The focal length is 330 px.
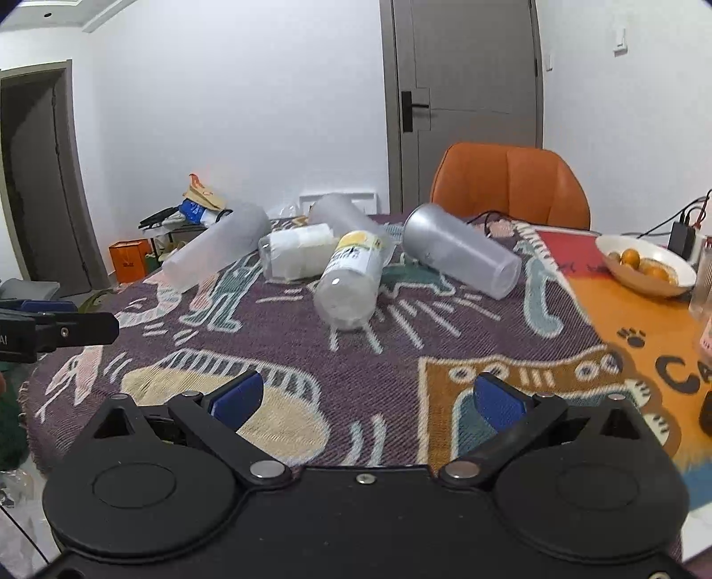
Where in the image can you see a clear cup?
(343, 214)

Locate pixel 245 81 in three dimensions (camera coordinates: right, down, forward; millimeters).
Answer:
(-699, -1250, 1552)

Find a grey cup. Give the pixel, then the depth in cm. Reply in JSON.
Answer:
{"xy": [461, 254], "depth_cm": 38.2}

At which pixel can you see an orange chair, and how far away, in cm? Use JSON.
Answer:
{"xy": [512, 182], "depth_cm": 84.3}

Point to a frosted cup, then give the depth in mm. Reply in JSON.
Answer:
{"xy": [216, 247], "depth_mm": 450}

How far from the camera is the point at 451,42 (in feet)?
4.36

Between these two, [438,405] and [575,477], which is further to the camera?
[438,405]

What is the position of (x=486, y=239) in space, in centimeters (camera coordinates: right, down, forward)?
(14.5, -6.8, 37.7)

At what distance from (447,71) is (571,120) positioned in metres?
0.69

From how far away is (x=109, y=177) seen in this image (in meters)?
1.88

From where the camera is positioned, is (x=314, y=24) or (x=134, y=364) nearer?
(x=134, y=364)

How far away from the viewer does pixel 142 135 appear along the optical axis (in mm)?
1721

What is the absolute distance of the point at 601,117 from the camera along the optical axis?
883 millimetres

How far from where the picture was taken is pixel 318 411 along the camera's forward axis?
24.1cm

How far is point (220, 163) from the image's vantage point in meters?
1.82

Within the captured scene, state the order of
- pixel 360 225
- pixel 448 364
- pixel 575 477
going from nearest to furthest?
pixel 575 477 < pixel 448 364 < pixel 360 225

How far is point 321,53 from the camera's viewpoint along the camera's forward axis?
4.777 ft

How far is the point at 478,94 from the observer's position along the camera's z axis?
145.7 centimetres

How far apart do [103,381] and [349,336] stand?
27.0 centimetres

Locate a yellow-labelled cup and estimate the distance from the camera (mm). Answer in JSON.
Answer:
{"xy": [352, 278], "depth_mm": 316}

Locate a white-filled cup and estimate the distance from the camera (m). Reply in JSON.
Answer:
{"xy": [296, 256], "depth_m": 0.410}

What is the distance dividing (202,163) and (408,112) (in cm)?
130.6

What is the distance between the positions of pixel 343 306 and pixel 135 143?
94.85 inches
